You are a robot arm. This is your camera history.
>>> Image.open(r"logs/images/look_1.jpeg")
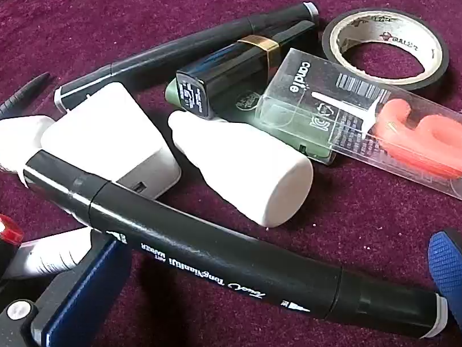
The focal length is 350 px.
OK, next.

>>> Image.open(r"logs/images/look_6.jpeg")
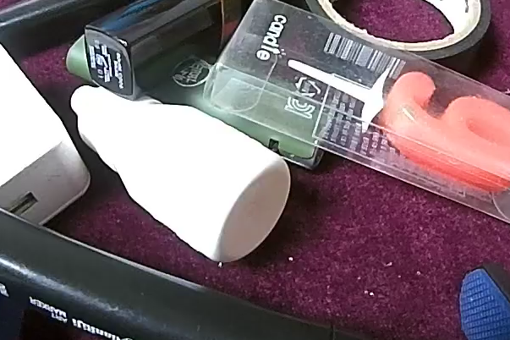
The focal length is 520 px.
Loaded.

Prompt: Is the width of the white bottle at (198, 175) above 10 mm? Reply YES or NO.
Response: YES

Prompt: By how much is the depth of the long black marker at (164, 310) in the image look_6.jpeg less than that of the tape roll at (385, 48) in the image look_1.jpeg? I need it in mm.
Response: 84 mm

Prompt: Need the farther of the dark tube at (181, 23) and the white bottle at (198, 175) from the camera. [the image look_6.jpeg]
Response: The dark tube

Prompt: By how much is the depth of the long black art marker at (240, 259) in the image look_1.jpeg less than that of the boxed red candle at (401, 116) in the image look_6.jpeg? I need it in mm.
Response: 31 mm

